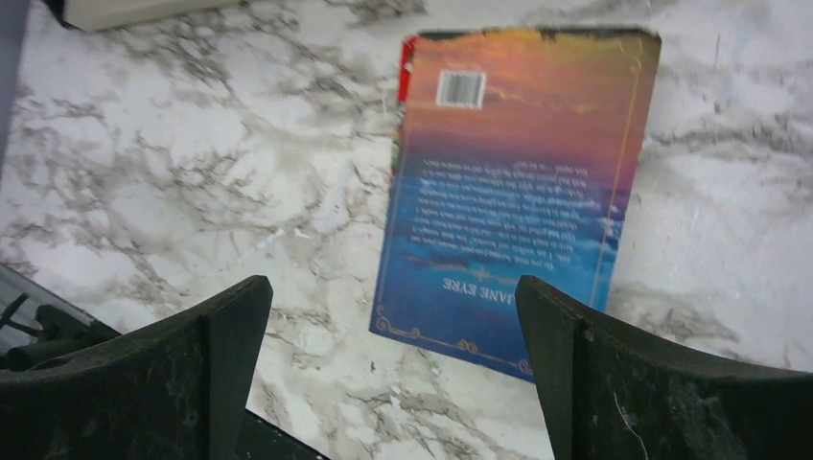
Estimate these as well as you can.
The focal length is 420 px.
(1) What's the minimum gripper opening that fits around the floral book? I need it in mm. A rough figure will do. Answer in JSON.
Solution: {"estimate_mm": 145}
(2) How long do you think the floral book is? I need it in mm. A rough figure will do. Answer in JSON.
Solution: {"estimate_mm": 206}
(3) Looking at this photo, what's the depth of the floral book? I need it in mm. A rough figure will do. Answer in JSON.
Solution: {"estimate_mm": 252}
